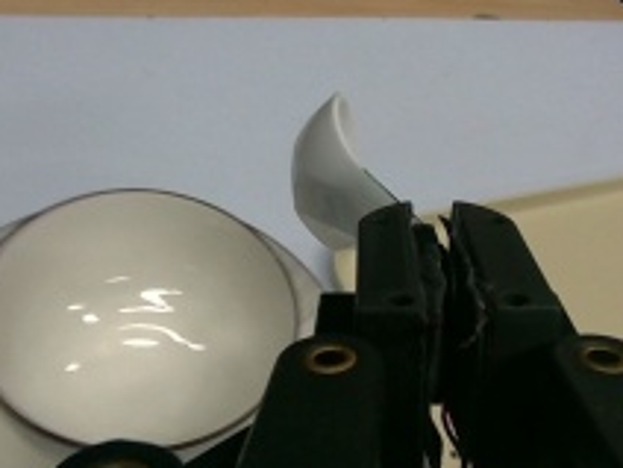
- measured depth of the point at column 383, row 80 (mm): 494
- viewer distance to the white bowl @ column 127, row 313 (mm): 280
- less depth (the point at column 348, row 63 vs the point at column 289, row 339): point at column 289, row 339
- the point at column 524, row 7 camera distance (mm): 672
